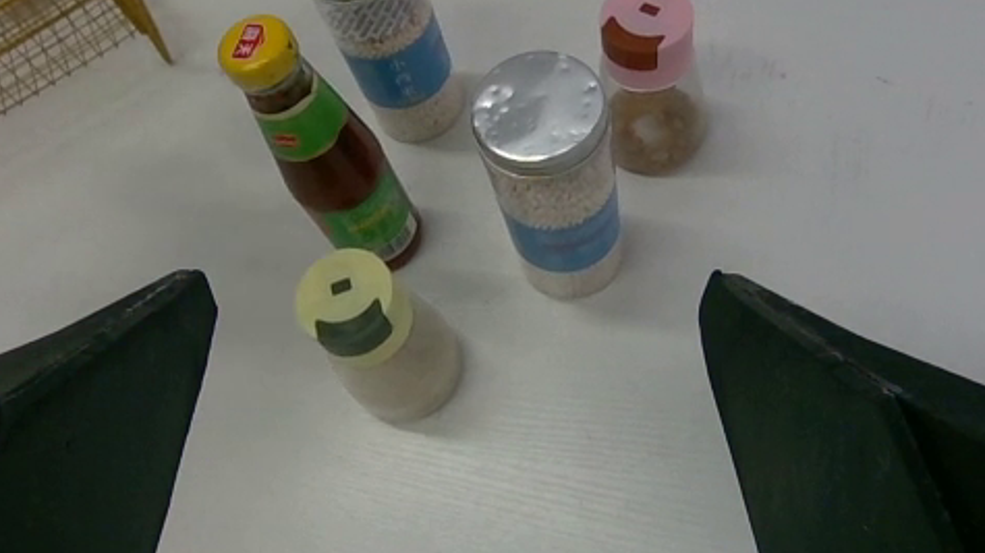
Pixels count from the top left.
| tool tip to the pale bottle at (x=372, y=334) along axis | 10 centimeters. |
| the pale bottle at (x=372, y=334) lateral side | Left. |
